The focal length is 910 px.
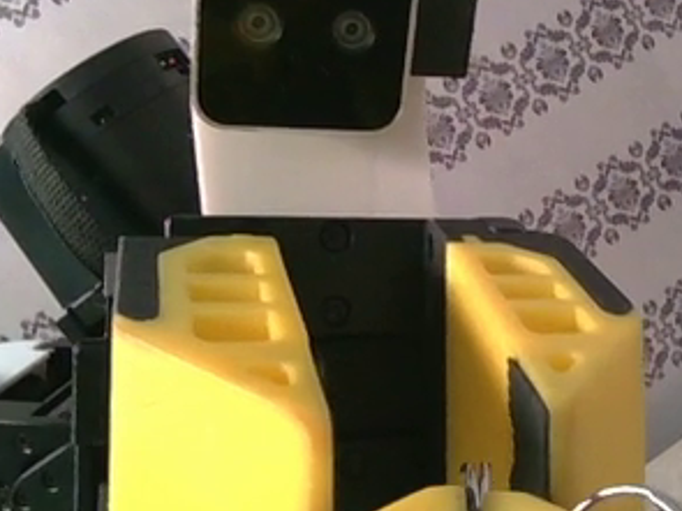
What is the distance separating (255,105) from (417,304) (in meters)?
0.052

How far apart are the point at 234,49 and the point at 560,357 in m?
0.094

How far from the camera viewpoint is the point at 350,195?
19.6cm

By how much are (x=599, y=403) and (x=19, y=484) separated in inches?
8.44

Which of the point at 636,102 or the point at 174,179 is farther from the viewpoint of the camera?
the point at 636,102

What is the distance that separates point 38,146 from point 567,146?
0.609m

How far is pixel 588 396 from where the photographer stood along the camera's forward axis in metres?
0.121

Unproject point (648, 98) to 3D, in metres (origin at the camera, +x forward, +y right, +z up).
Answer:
(0.792, 0.279, 0.142)

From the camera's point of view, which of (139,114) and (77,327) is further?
(77,327)

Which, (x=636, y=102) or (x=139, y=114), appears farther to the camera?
(x=636, y=102)

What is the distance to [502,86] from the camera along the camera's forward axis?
779 mm

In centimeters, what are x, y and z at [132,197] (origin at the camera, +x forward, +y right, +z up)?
(25.0, -5.4, 1.6)

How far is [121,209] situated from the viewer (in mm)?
252

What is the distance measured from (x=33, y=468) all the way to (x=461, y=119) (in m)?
0.559

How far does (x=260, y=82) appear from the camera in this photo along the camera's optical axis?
187 millimetres

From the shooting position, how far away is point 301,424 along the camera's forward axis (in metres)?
0.110

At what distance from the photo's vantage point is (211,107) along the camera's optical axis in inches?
7.39

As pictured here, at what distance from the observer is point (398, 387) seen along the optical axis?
0.623ft

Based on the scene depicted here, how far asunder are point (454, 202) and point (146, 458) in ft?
2.221

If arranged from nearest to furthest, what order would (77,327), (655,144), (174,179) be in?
(174,179)
(77,327)
(655,144)

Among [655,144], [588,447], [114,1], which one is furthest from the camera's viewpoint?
[655,144]

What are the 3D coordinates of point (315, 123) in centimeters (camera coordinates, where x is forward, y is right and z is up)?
(19.3, -0.5, 2.8)

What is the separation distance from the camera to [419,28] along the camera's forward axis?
187mm
